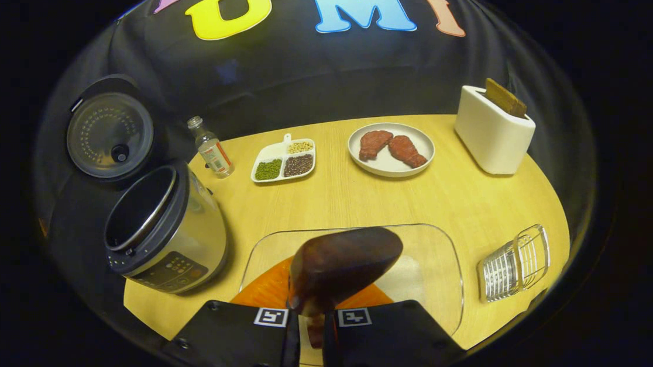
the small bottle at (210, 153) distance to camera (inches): 15.4
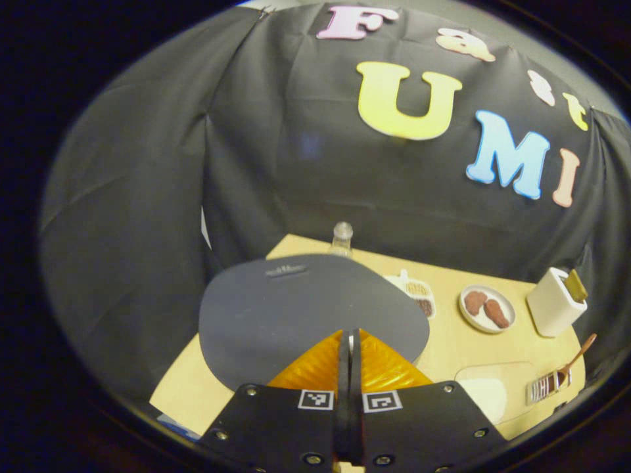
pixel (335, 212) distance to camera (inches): 28.6
